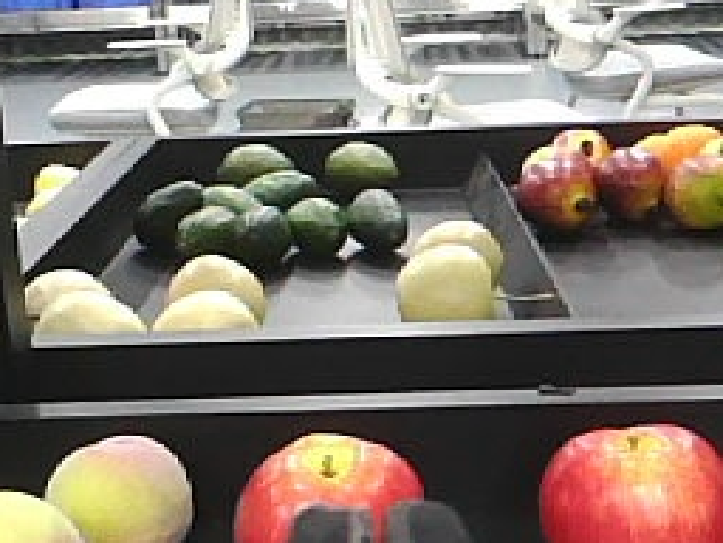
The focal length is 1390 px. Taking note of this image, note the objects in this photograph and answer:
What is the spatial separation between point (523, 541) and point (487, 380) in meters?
0.152

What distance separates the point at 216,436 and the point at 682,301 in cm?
51.0

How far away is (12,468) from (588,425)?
0.337 m

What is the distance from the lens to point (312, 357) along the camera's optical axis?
91.5 cm

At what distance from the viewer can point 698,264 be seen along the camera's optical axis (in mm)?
1277

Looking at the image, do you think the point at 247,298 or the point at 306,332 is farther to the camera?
the point at 247,298

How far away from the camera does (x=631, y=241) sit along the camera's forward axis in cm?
135.9

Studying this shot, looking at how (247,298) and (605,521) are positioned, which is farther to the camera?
(247,298)

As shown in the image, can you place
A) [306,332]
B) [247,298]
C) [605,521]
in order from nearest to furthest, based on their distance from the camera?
[605,521] < [306,332] < [247,298]

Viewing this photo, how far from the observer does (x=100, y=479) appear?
2.445 feet

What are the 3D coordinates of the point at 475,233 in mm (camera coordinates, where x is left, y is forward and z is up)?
(-92, 1133, 31)

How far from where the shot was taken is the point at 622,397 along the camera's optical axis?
0.798 meters

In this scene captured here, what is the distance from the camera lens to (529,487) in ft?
2.653

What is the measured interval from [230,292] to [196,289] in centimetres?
2.6

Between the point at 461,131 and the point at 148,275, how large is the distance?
43.8 centimetres

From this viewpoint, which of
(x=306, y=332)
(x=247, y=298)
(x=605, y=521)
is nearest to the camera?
(x=605, y=521)

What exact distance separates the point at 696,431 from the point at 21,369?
424 mm

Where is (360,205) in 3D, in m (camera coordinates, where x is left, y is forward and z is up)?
(0.002, 1.350, 0.064)

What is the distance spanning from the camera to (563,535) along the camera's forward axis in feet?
2.289

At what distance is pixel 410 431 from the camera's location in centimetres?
80.3

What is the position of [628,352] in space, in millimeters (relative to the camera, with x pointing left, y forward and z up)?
(-172, 901, -52)

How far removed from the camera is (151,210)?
1381 mm
